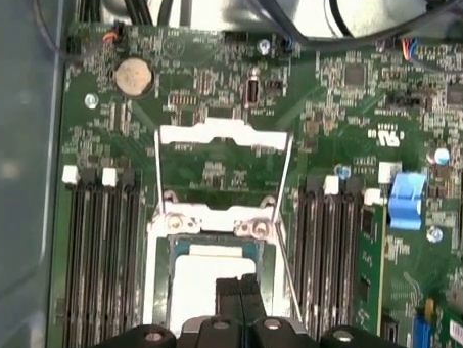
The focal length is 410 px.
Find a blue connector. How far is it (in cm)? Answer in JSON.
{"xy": [406, 197], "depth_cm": 22.0}
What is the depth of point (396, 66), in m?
0.227
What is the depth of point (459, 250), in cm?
22.3
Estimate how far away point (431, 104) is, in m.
0.224
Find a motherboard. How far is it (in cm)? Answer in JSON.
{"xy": [363, 180], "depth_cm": 22.4}
